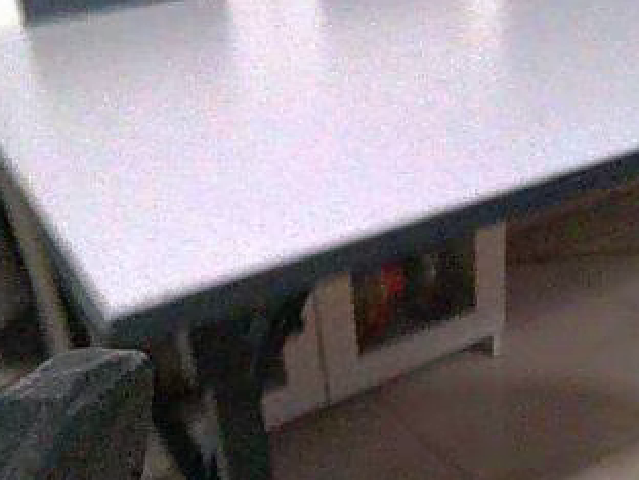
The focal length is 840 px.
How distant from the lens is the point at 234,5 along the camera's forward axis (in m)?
0.841

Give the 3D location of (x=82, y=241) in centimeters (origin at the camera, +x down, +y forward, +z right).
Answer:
(0.1, 38.6, -10.7)

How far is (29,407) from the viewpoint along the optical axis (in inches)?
3.12

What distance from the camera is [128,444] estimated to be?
0.093 metres

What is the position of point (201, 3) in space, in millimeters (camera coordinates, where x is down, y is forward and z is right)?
(-237, 868, -118)

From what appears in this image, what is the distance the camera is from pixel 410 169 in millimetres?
419

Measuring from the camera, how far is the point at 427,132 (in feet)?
1.517

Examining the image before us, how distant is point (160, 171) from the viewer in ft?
1.503

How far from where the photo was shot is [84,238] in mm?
388

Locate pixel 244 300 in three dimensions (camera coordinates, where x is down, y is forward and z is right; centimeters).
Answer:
(2.5, 34.4, -3.0)

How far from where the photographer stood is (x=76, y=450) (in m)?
0.077

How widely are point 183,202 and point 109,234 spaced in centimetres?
4.3

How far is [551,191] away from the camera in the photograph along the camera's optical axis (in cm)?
39.7
